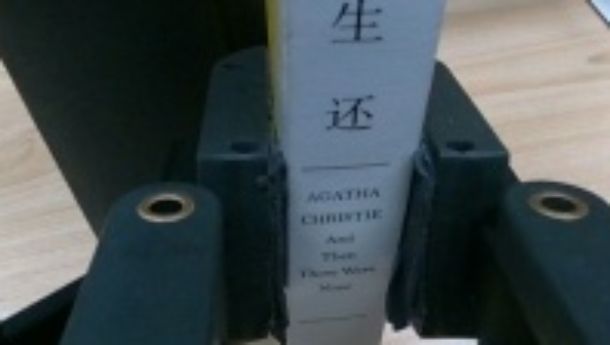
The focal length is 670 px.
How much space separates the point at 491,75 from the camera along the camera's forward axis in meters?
0.229

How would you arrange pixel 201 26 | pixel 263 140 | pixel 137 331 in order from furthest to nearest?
pixel 201 26 > pixel 263 140 > pixel 137 331

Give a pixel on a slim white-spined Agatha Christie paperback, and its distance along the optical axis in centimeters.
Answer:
(368, 63), 7.1 centimeters

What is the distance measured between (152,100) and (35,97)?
0.020m

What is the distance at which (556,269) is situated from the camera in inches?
2.63

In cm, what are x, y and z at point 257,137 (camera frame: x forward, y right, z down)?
(8.2, -0.6, -0.4)

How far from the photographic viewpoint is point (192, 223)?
0.072m

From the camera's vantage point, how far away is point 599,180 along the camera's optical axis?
0.192 m

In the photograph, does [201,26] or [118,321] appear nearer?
[118,321]

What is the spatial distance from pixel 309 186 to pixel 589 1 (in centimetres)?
21.5

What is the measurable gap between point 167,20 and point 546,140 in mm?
141

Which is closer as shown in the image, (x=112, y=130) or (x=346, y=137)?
(x=346, y=137)

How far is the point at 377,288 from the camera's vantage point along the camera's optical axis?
0.091 m

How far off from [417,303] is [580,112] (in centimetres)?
14.6

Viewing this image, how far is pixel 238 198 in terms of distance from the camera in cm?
8.0

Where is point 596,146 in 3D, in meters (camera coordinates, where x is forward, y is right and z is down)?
(0.202, 0.086, -0.008)

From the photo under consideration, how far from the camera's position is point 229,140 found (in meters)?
0.082

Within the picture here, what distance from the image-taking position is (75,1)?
9.7 cm
